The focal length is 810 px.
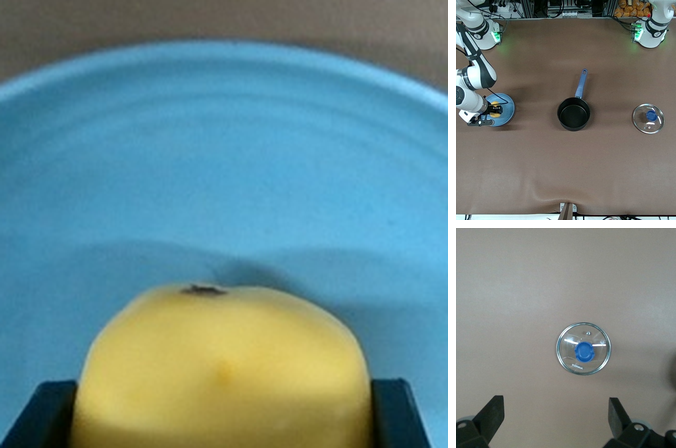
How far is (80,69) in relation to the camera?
0.160 m

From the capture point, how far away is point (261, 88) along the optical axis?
0.538 feet

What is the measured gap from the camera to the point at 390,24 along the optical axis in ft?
0.537

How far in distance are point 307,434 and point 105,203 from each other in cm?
6.9

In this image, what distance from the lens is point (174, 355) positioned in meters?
0.146

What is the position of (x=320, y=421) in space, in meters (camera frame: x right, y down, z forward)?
(0.017, 0.034, 0.142)

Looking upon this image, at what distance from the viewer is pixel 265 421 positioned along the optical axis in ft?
0.459

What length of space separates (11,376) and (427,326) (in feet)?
0.322

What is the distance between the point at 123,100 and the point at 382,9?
0.057 meters

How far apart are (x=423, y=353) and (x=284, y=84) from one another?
0.228ft

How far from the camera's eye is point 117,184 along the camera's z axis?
0.177 meters

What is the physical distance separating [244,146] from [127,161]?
0.025 metres

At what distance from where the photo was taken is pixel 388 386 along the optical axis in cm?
15.7

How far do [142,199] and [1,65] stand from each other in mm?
43

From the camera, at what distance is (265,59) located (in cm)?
15.0

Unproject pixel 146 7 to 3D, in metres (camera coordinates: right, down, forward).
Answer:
(-0.016, -0.046, 0.168)

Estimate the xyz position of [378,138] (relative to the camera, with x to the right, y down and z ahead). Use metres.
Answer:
(0.032, -0.018, 0.164)

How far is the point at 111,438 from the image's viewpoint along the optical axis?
14.4 centimetres
